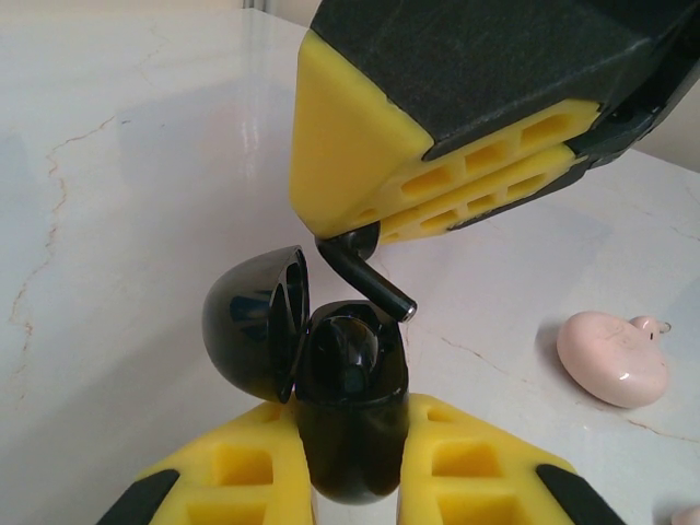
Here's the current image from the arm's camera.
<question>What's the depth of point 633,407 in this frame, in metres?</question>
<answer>0.190 metres</answer>
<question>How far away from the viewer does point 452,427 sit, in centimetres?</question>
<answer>7.4 centimetres</answer>
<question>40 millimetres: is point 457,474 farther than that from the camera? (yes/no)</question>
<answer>yes</answer>
